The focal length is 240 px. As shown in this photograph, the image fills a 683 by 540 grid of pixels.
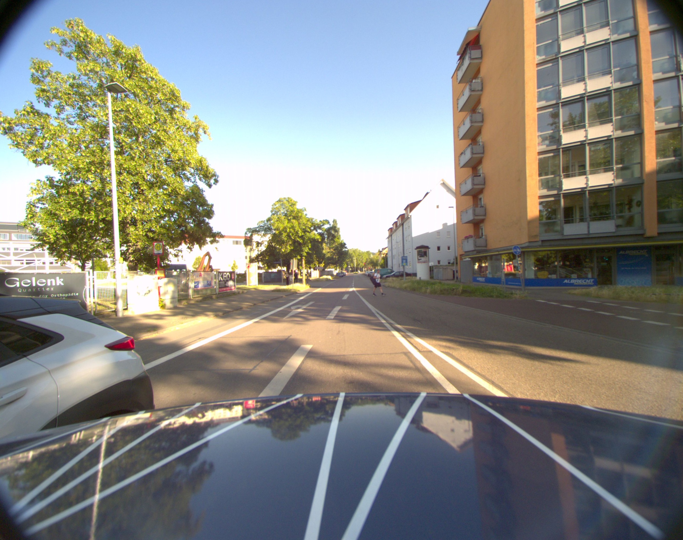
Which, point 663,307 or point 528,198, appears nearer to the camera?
point 663,307

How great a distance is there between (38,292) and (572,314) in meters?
17.6

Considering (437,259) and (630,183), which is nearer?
(630,183)

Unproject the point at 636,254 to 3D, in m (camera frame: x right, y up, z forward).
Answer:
(17.58, 1.12, 14.35)

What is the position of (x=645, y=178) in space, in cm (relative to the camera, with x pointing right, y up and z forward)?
(1653, 512, 1310)

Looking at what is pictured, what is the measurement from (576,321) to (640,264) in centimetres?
1233

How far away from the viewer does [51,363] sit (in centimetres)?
145

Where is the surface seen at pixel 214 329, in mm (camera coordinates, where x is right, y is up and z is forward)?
(-4271, -1875, 7979)

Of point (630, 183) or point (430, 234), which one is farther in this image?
point (430, 234)

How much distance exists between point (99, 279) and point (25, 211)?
6761mm

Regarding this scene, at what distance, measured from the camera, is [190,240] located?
1523cm

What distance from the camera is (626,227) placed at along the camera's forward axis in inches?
568

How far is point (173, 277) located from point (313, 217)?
14.9 metres

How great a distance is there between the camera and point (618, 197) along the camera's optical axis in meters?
14.7

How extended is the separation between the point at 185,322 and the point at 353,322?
19.7 feet

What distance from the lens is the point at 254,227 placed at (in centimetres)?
4210

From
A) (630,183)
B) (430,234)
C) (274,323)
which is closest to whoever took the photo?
(274,323)

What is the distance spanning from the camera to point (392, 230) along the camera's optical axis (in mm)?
76371

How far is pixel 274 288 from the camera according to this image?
82.6ft

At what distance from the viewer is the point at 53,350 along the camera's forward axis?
1.48 metres

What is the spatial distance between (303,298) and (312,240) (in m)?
11.7

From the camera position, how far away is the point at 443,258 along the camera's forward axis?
4691 cm

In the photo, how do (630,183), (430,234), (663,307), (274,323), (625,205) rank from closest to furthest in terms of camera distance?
1. (274,323)
2. (663,307)
3. (630,183)
4. (625,205)
5. (430,234)
